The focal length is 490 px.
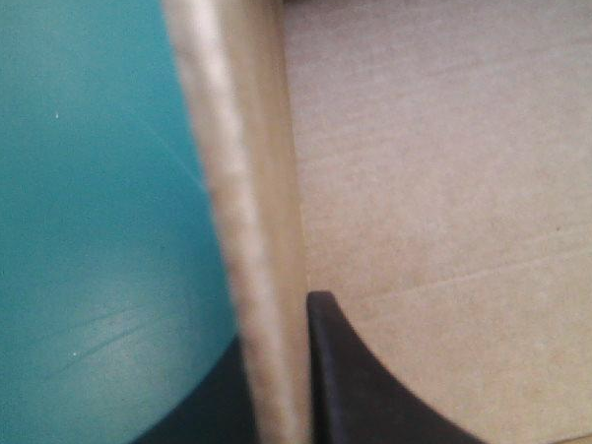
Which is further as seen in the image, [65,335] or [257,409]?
[65,335]

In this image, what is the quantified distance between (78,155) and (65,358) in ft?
0.332

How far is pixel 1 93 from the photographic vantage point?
0.797ft

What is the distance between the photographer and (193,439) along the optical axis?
2.53 inches

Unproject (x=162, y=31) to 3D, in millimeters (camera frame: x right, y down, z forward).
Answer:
(-66, -94, 237)

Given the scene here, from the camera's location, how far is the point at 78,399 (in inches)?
9.66

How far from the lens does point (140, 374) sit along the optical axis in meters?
0.243

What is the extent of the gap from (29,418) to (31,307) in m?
0.055

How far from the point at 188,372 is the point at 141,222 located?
77mm

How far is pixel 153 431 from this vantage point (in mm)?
67

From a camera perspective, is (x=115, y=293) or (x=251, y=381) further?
(x=115, y=293)

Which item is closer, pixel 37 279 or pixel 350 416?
pixel 350 416

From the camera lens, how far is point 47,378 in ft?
0.807

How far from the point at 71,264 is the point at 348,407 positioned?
0.685 ft

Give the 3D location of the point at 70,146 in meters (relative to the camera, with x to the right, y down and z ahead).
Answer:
(-0.112, -0.038, 0.241)

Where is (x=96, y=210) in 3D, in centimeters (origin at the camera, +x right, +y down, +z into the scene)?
(-9.9, -0.6, 24.1)

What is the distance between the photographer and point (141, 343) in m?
0.242

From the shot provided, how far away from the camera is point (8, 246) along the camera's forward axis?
245 mm

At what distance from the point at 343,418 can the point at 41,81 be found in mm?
239

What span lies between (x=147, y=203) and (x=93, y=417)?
10.9cm

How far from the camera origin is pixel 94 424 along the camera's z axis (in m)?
0.245
